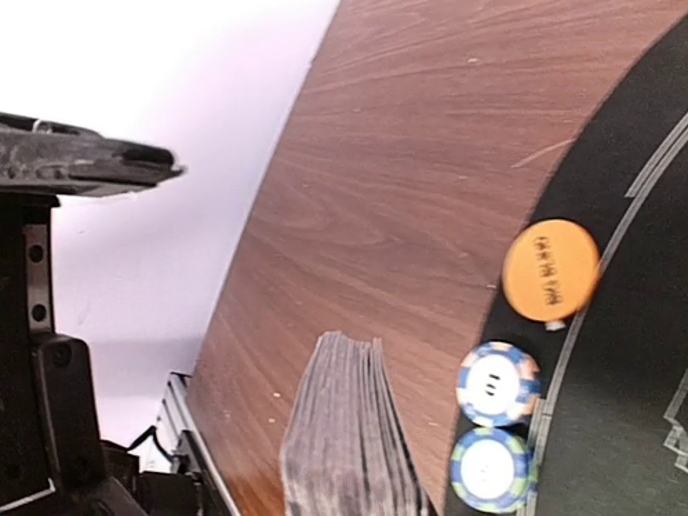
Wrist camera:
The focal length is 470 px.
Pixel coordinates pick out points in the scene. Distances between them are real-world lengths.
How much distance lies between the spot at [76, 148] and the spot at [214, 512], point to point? 41.0 centimetres
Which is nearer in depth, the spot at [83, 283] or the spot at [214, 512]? the spot at [214, 512]
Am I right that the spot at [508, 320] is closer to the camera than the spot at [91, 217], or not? yes
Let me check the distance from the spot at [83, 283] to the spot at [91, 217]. 8.3 centimetres
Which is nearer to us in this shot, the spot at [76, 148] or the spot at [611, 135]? the spot at [76, 148]
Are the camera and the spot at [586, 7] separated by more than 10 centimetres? yes
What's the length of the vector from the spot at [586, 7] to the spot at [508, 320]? 18.9 centimetres
